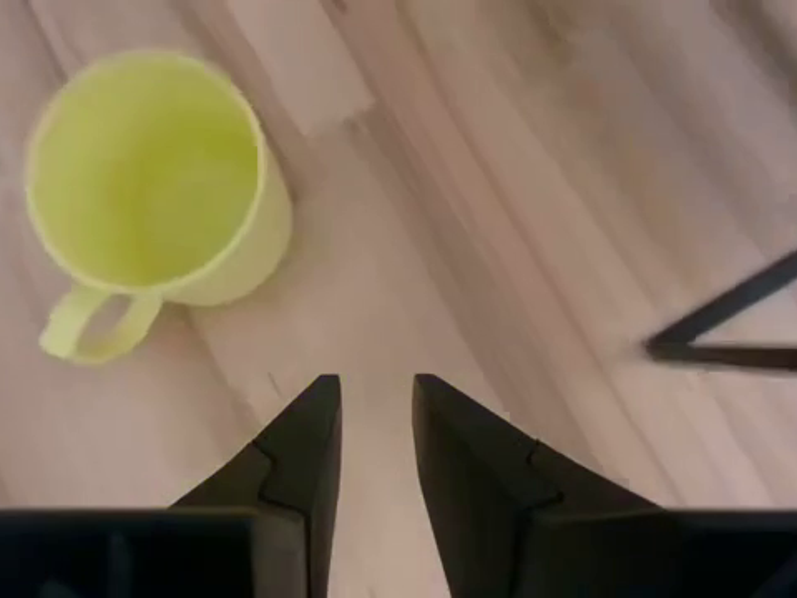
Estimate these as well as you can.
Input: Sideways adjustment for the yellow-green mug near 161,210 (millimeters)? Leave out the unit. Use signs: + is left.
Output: 99
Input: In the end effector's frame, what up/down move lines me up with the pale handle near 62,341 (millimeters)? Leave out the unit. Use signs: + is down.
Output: 27
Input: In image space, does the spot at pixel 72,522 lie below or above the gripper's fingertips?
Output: below
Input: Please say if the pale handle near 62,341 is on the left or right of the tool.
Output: left
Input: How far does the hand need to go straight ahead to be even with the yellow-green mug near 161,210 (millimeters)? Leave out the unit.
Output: 181
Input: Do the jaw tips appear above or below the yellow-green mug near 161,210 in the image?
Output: below
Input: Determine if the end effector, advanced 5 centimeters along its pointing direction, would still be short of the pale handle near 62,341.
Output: yes
